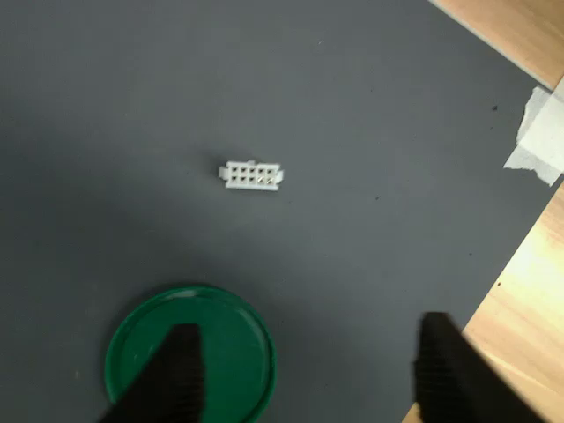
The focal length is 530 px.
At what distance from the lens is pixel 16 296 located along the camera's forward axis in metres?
0.27

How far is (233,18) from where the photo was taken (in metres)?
0.26

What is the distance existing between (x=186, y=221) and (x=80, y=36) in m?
0.10

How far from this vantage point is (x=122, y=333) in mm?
268

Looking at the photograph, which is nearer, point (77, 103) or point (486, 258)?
point (77, 103)

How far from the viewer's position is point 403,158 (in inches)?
10.91

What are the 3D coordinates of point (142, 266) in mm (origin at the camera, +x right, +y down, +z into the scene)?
(-70, 28, 270)

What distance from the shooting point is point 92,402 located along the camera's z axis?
10.87 inches

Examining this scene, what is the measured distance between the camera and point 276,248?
27.6cm

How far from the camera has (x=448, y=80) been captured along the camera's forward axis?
0.900 feet

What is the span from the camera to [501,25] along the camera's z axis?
27.4 centimetres

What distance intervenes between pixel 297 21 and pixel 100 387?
0.684ft

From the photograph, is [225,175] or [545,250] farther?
[545,250]

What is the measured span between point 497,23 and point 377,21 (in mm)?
62

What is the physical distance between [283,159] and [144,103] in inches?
2.85

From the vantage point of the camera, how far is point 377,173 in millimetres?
277

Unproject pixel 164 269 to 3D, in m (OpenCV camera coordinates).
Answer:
(-0.060, 0.029, 0.271)

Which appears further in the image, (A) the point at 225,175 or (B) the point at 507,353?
(B) the point at 507,353

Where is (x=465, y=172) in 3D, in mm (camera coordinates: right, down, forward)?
(96, -21, 282)

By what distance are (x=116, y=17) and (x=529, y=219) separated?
0.23 metres

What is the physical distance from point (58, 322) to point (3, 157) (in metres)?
0.09
